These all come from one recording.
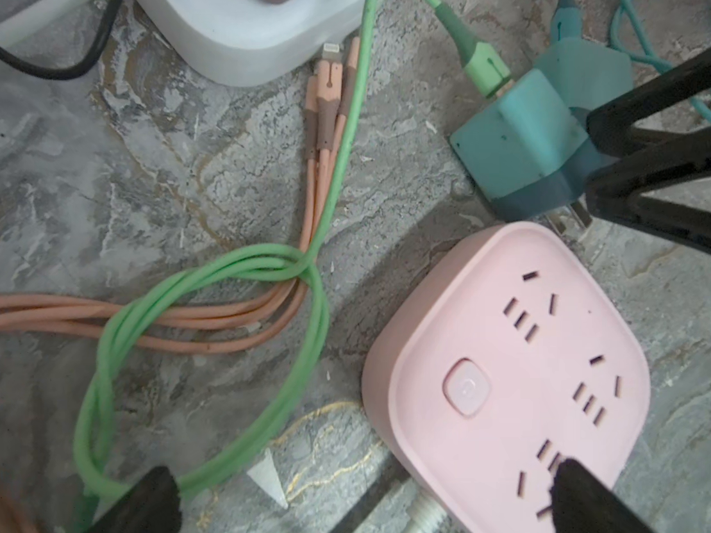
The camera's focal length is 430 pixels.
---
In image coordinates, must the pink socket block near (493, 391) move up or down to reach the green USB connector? up
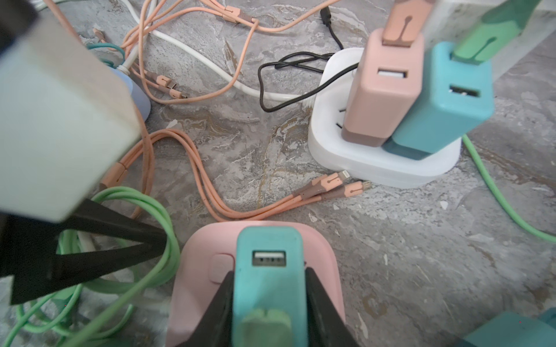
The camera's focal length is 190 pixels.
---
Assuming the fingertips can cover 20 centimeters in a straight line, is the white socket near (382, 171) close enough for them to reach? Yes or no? yes
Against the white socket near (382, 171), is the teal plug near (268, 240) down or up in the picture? down
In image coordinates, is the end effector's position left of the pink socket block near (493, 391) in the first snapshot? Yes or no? yes
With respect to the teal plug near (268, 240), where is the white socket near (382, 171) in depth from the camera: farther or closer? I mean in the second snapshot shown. farther
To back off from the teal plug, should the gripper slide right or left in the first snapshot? left
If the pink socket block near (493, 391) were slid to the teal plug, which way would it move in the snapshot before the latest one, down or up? up
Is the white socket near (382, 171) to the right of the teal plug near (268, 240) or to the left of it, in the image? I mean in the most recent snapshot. right
